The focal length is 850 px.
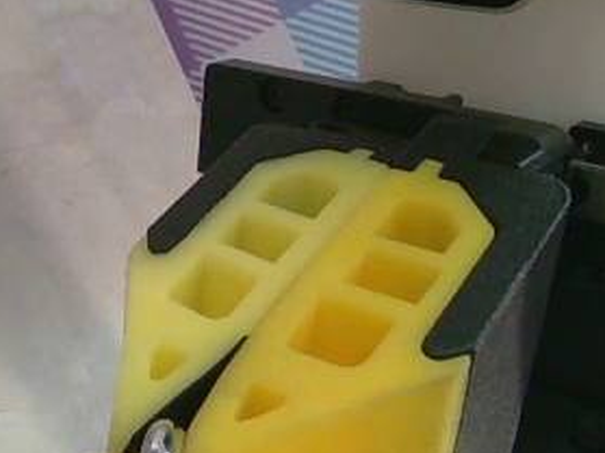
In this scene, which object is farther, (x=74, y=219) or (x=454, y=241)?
(x=74, y=219)

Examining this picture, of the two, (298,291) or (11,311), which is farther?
(11,311)

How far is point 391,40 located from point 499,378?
73 millimetres

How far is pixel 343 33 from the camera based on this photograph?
29.26 inches

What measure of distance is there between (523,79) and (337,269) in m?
0.06

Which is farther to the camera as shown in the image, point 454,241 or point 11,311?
point 11,311

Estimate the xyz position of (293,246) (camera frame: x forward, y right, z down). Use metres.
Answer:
(0.120, -0.001, 0.003)

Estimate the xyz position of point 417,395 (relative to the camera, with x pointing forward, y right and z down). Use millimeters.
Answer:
(101, 13, 19)

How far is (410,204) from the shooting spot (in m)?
0.12

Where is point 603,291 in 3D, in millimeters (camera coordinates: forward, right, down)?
(148, 48, 10)

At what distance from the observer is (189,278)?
0.386 feet

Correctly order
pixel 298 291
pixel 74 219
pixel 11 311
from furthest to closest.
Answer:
pixel 74 219 > pixel 11 311 > pixel 298 291

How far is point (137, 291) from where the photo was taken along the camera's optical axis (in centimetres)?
11.5

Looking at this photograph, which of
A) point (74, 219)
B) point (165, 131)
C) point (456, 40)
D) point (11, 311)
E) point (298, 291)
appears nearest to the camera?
point (298, 291)

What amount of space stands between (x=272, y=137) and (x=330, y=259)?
3.3cm

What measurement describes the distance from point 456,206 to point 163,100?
0.52 metres

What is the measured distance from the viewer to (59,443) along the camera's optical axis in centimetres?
35.6

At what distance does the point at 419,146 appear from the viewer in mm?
138

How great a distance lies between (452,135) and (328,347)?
4.7cm

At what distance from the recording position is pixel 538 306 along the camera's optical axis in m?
0.13

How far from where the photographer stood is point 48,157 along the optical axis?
0.44 meters

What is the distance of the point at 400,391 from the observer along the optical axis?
10.0 cm

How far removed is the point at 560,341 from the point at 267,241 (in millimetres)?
58
